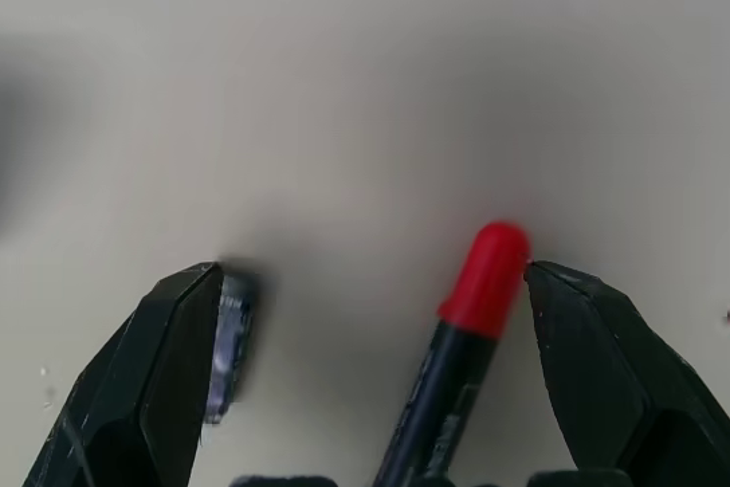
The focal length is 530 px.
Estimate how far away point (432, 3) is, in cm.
15.5
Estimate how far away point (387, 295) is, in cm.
15.9
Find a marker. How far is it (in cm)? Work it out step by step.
Location: (473, 313)
Edges: (429, 350), (484, 372)
Apparent size = √((484 - 429)² + (372 - 350)²) = 59 px
True size ≈ 1.6 cm
Distance = focal length × true size / apparent size = 530 × 1.6 / 59 = 14.4 cm
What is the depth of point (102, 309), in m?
0.159
